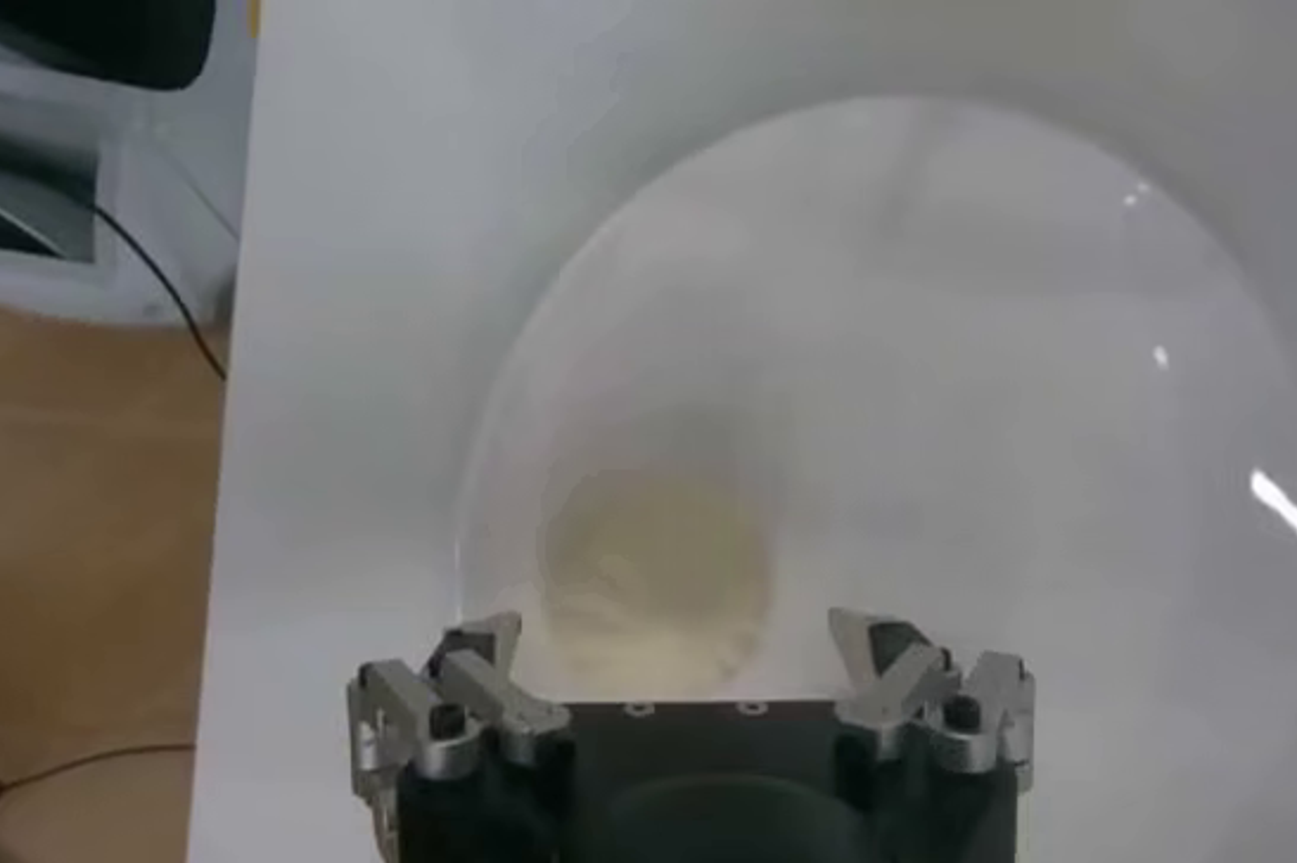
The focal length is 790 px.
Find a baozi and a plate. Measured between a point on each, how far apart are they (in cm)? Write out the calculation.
Baozi: pixel (657, 563), depth ≈ 27.3 cm
Plate: pixel (1016, 356), depth ≈ 27.9 cm
Difference in the image plane ≈ 14.7 cm
Depth difference = 27.9 - 27.3 = 0.6 cm
Straight-line distance = sqrt(difference in the image plane^2 + depth difference^2) = sqrt(14.7^2 + 0.6^2) = 14.7 cm
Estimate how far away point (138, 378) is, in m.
0.984
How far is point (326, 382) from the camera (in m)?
0.266
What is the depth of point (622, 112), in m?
0.270
